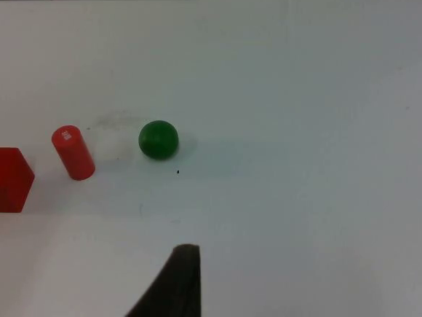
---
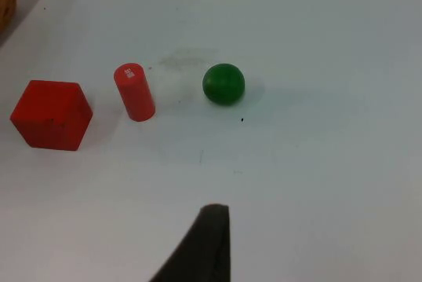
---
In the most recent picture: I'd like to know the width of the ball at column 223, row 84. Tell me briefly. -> 4.3 cm, roughly.
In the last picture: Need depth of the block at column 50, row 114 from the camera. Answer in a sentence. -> That's 43.8 cm.
